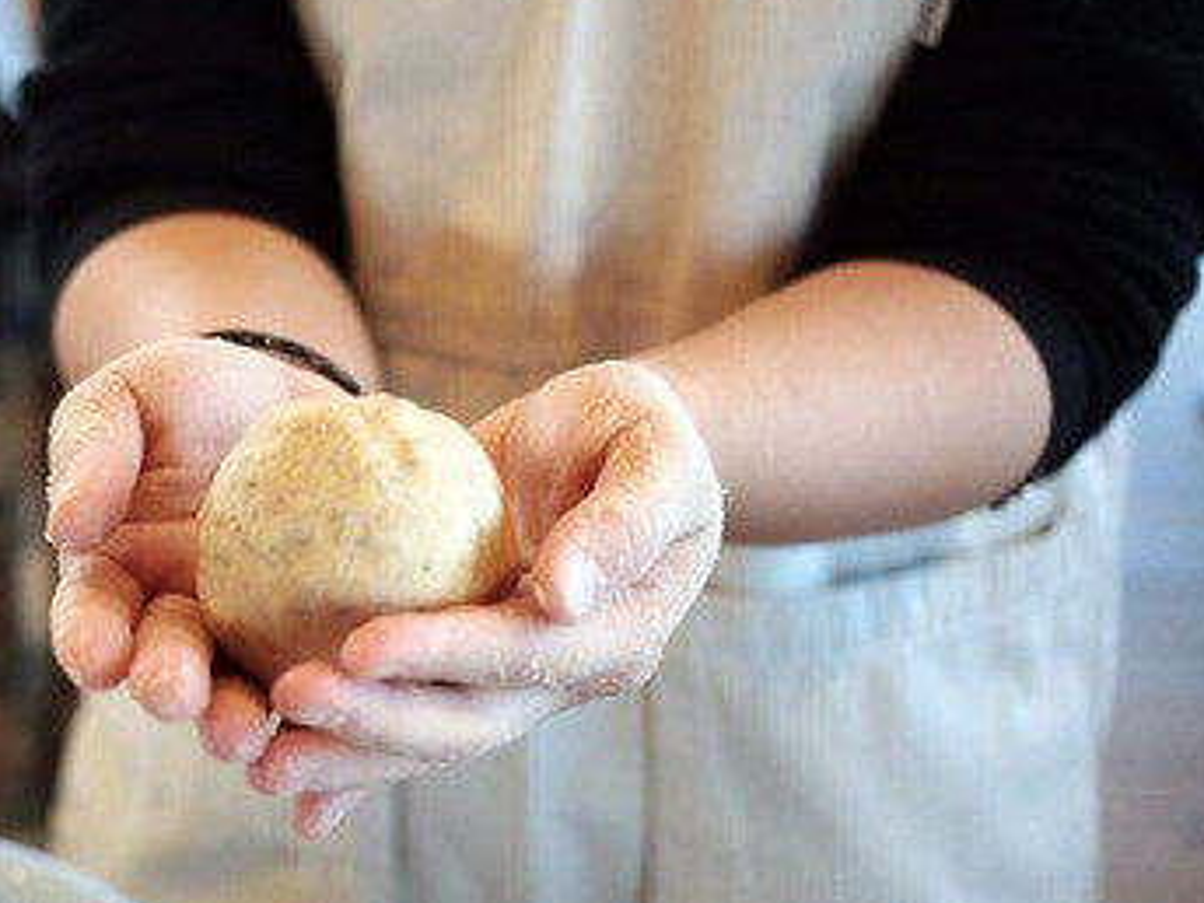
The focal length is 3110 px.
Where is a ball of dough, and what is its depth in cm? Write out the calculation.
Pixel: (344, 526)
Endpoints: (201, 582), (491, 470)
Size in pixels = √((491 - 201)² + (582 - 470)²) = 311 px
Physical size ≈ 9.1 cm
Distance from the camera = focal length · physical size / size in pixels = 3110 · 9.1 / 311 = 91.0 cm
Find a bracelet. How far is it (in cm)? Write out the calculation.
Pixel: (288, 355)
Endpoints: (204, 334), (358, 386)
Size in pixels = √((358 - 204)² + (386 - 334)²) = 163 px
Physical size ≈ 5.3 cm
Distance from the camera = focal length · physical size / size in pixels = 3110 · 5.3 / 163 = 101.1 cm
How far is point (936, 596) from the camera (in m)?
1.104
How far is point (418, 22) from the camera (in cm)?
109.4
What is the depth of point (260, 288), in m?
1.076
